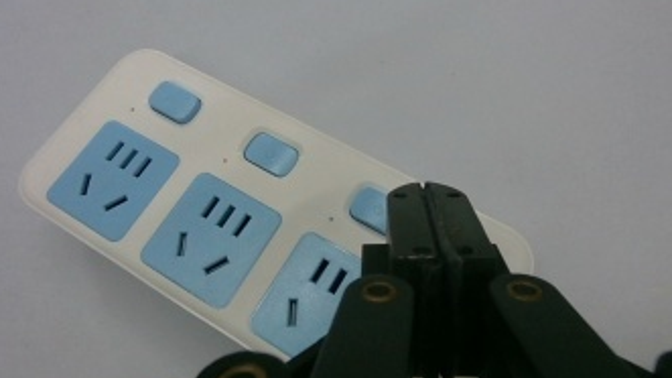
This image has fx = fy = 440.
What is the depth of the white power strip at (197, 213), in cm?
14.4
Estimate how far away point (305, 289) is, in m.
0.13
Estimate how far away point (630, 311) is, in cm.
15.9
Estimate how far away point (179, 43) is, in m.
0.20
